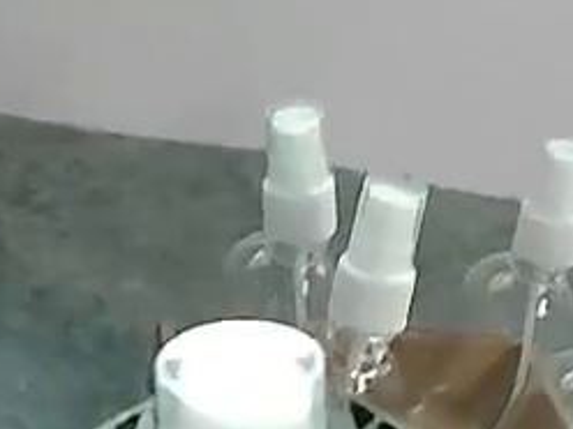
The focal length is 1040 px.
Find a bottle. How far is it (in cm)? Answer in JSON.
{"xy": [373, 289], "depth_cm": 28.0}
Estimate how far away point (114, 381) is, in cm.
39.6
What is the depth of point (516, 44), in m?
0.506
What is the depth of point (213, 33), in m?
0.490
